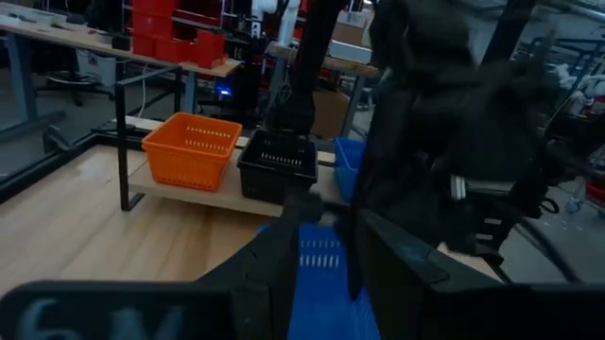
| the orange basket near (x=185, y=170) width estimate | 11 cm. |
